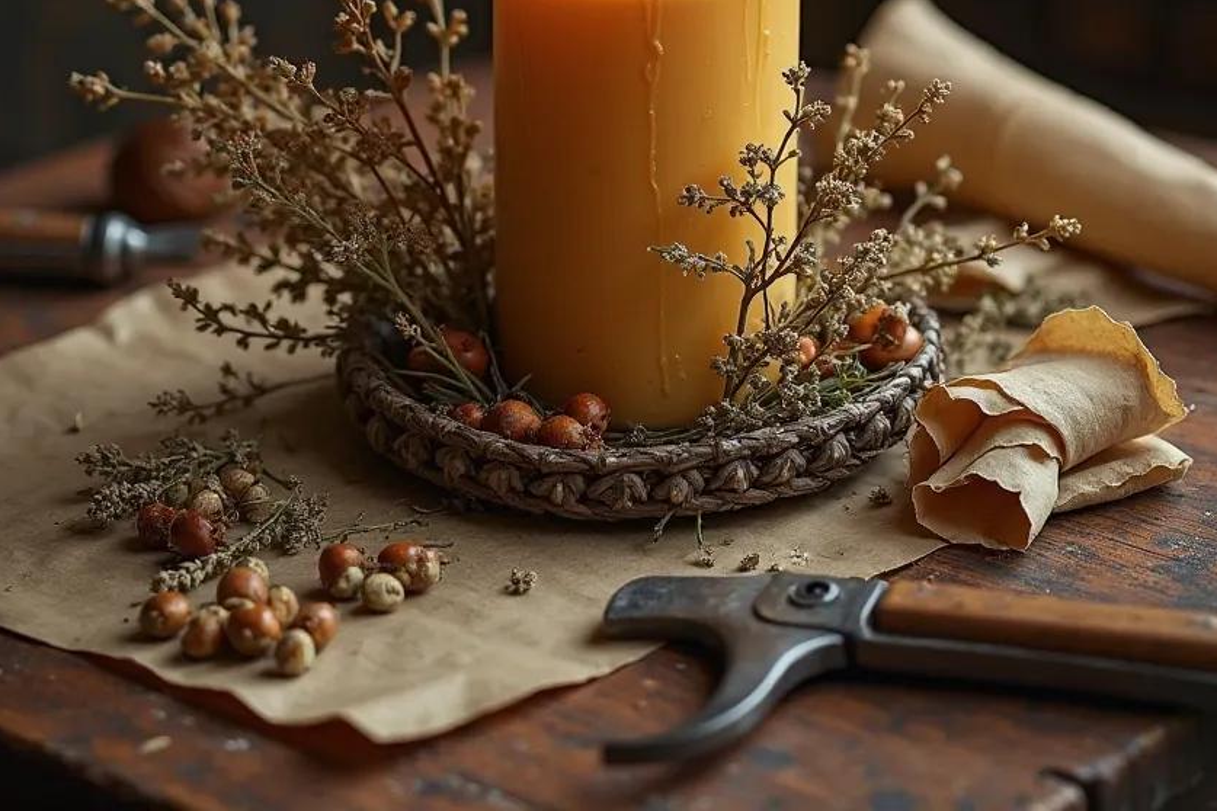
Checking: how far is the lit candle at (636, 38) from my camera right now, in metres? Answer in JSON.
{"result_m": 0.719}
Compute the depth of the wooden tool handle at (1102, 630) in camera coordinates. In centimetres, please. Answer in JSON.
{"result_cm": 66.2}
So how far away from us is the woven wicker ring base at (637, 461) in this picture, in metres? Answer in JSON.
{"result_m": 0.715}
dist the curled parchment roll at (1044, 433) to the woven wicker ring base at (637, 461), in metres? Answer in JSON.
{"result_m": 0.091}
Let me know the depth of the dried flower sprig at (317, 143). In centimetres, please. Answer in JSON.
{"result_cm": 77.6}
